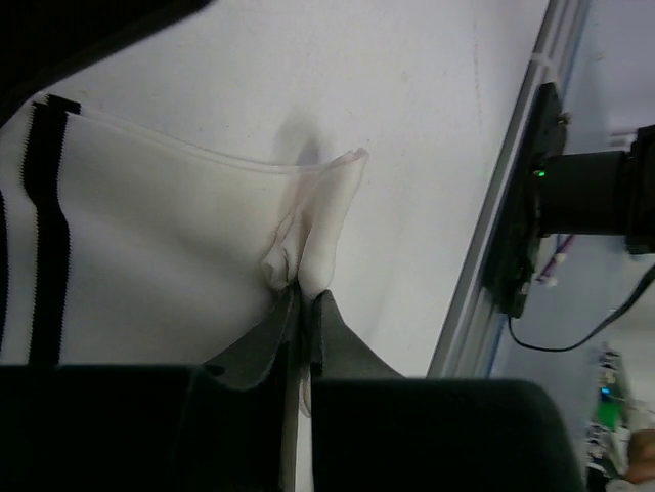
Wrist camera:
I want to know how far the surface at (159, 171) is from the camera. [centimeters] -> 11.8 cm
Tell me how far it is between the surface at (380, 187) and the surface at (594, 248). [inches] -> 19.9 in
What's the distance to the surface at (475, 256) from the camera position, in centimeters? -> 27.7 cm
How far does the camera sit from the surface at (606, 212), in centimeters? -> 27.9 cm
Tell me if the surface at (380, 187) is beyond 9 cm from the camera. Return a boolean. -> true
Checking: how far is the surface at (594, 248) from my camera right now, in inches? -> 21.9 in
